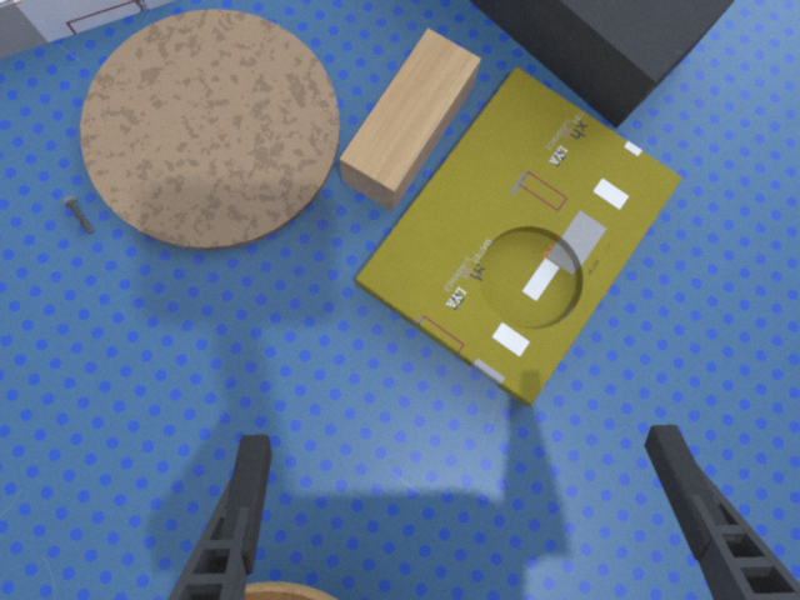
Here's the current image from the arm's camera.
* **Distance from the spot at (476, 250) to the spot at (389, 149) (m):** 0.050
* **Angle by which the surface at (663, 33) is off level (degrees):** 0
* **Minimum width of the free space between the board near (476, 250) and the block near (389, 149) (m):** 0.006
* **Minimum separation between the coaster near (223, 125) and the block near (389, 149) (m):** 0.006
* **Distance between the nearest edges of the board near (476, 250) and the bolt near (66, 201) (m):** 0.103
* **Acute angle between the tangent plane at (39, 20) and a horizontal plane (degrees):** 90
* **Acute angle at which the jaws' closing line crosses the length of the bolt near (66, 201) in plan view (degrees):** 56
